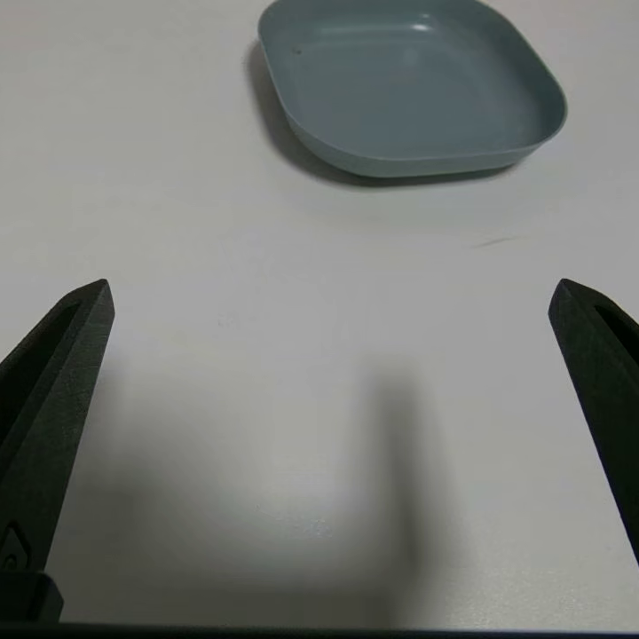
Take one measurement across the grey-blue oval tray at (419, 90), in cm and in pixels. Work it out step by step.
Real size ≈ 13.6 cm
Edge pixels: (276, 88), (560, 88)
Size in pixels = 560 - 276 = 284 px
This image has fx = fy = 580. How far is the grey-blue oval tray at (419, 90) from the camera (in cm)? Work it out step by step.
Distance from the camera = focal length × real size / size in pixels = 580 × 13.6 / 284 = 27.8 cm
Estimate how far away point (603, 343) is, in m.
0.098
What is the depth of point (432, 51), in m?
0.311
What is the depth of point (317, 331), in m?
0.211
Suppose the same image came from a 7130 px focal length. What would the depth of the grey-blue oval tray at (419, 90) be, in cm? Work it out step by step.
Distance from the camera = focal length × real size / size in pixels = 7130 × 13.6 / 284 = 341.4 cm
